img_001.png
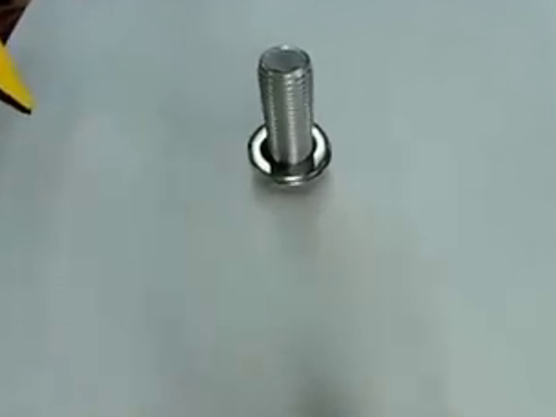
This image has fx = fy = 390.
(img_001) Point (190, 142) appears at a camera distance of 19.8 cm.
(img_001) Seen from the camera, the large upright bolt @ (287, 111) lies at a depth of 13.7 cm.
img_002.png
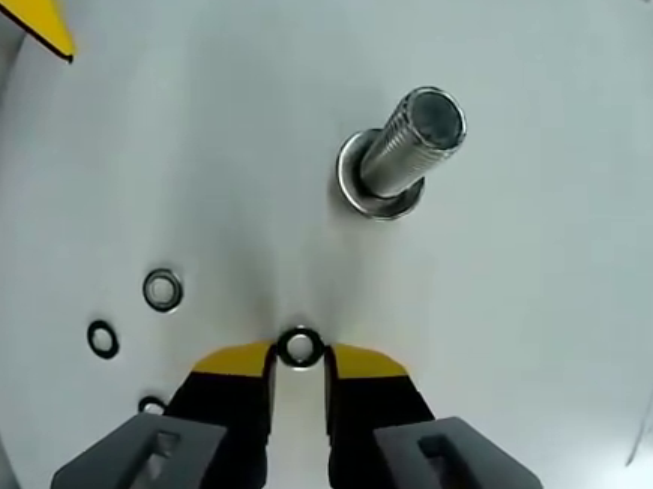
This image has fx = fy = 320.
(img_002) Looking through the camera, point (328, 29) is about 13.5 cm away.
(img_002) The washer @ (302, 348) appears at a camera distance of 12.4 cm.
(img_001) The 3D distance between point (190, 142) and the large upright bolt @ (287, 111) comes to 7.8 cm.
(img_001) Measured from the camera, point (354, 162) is 18.4 cm away.
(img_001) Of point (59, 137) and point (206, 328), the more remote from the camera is point (59, 137).
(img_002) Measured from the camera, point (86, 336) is 11.3 cm away.
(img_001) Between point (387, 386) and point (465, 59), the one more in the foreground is point (387, 386).
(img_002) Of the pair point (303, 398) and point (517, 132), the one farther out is point (517, 132).
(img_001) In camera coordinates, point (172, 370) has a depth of 14.3 cm.
